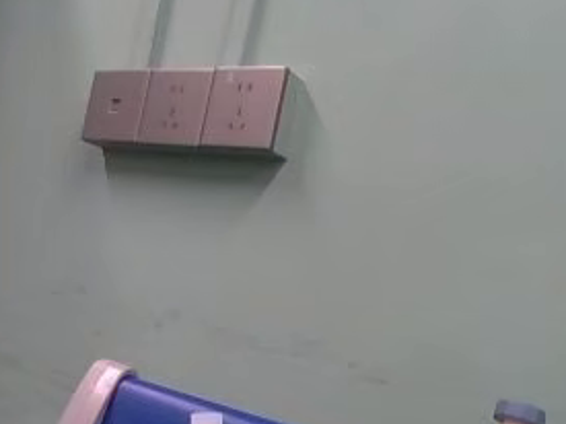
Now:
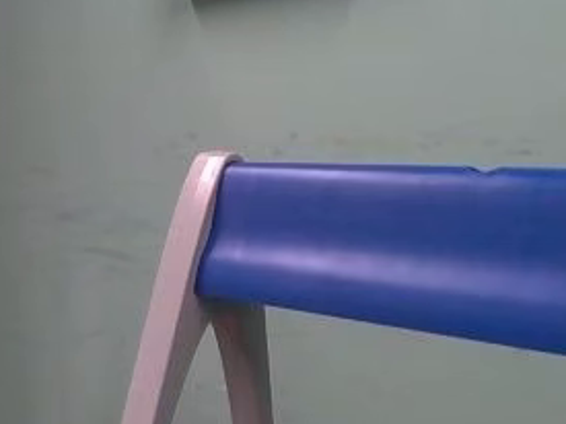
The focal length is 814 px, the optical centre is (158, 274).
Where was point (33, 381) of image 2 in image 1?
out of view
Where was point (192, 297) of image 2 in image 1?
out of view
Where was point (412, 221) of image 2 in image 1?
out of view
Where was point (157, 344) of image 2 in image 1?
out of view
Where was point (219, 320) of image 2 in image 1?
out of view
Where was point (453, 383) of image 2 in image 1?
out of view
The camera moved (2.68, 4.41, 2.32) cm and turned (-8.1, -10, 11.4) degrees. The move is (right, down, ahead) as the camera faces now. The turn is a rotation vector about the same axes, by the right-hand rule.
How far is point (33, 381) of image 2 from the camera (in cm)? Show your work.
Match in image 1: out of view, so can't triangulate
Depth by eye ≈ 123.1 cm
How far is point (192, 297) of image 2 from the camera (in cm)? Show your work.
Match in image 1: out of view, so can't triangulate
Depth by eye ≈ 39.1 cm
